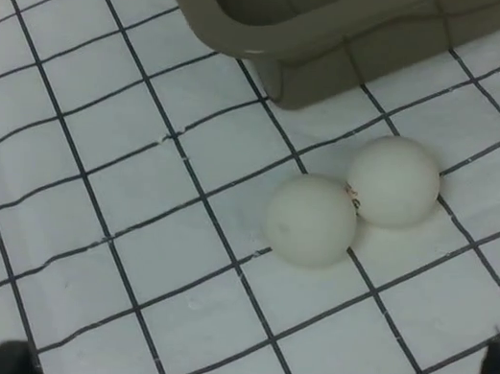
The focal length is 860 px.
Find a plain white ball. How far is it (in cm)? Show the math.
Position in the image: (394, 169)
Endpoints: (347, 182), (440, 182)
Size in the image = 440 − 347 = 93 px
Real size ≈ 3.9 cm
Distance = focal length × real size / size in the image = 860 × 3.9 / 93 = 36.1 cm
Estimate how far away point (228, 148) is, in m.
0.418
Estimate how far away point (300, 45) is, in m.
0.334
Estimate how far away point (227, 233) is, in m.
0.394
